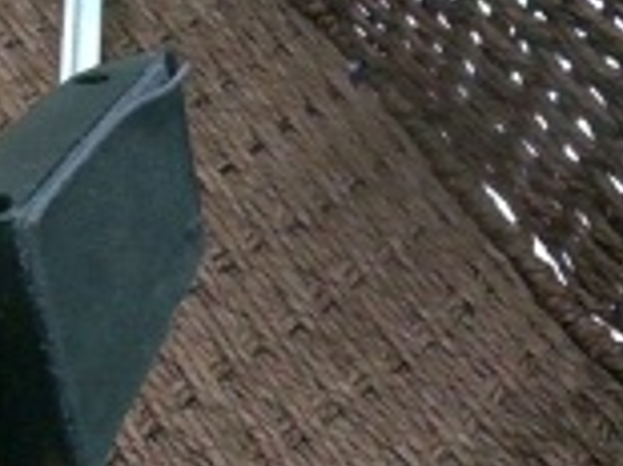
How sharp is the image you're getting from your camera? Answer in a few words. Rather soft and low-resolution
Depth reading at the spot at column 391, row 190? Approx. 26.1 centimetres
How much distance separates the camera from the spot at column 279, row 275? Approx. 24.7 centimetres
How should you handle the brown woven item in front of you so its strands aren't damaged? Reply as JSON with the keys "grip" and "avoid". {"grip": "hold it gently by a firm edge", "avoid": "snagging or pulling on individual woven strands"}
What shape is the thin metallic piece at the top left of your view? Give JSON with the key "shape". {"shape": "long, straight and narrow, like a rod or strip"}
